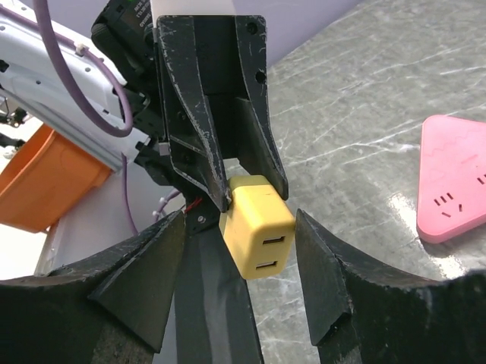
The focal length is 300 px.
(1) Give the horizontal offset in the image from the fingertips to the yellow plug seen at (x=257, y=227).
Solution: Right by 0.009 m.
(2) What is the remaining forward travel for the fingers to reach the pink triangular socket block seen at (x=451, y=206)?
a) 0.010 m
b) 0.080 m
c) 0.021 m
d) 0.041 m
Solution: b
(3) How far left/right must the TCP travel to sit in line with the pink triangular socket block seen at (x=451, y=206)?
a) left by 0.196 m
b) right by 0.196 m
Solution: b
